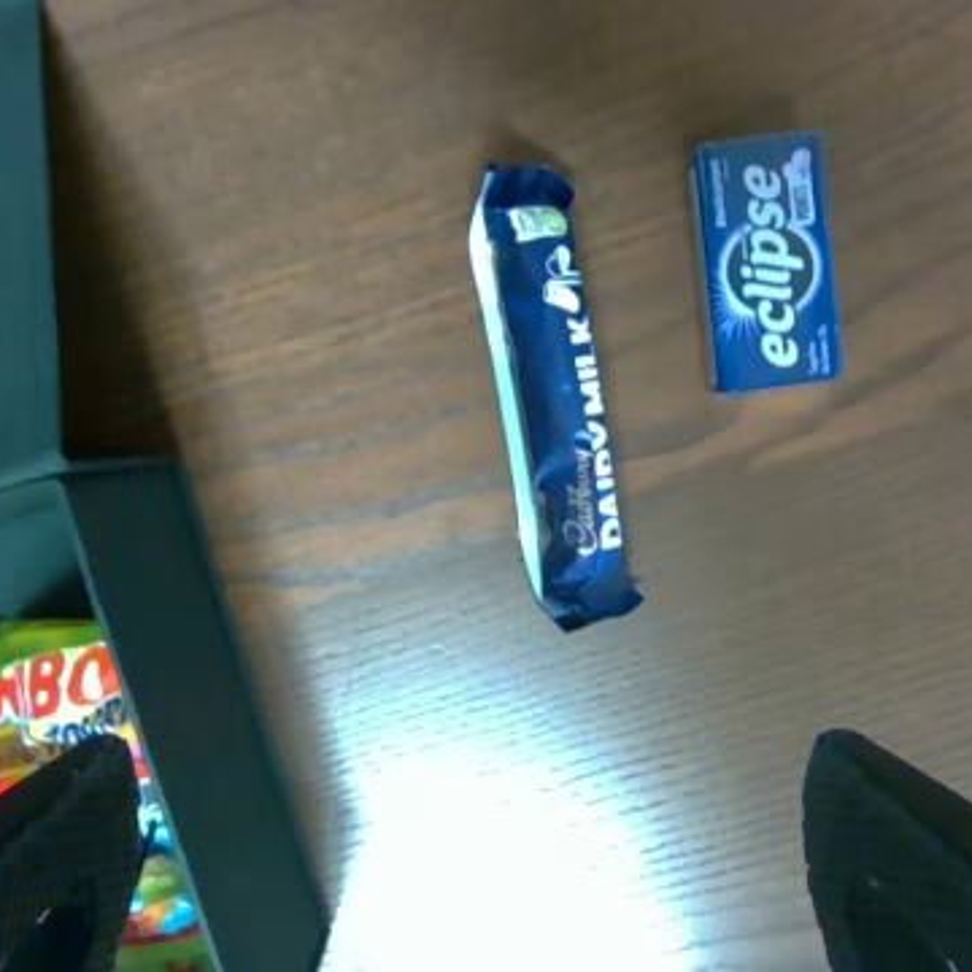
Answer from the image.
How far must the end effector move forward until its tips are level with the Cadbury packet at (517, 241)? Don't use digits.
Answer: Eight inches.
how far ahead along the gripper direction is the box at (757, 176)
Don't use digits.
Answer: Eight inches.
Is the box at (757, 176) on the left or right of the gripper as seen in the photo?
Answer: Right.
